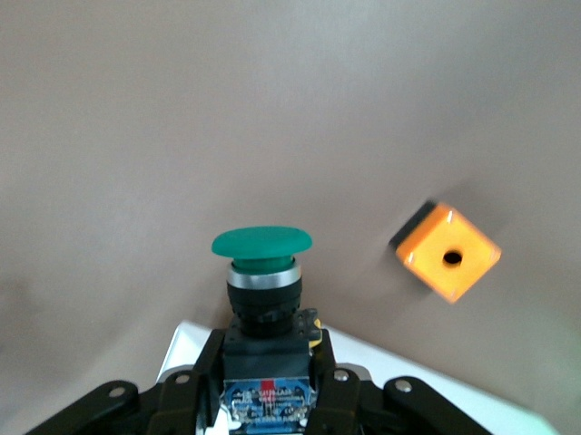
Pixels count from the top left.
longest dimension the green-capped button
About 3.6 centimeters.
